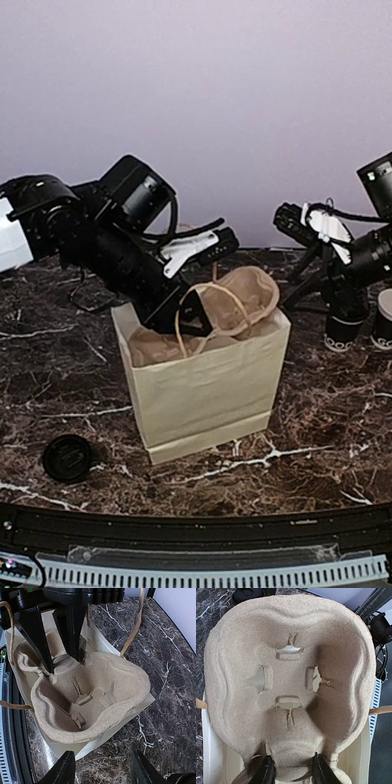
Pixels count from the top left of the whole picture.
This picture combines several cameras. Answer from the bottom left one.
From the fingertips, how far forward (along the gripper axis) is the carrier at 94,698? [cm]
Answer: 8.3 centimeters
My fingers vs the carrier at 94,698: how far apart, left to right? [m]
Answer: Left: 0.011 meters
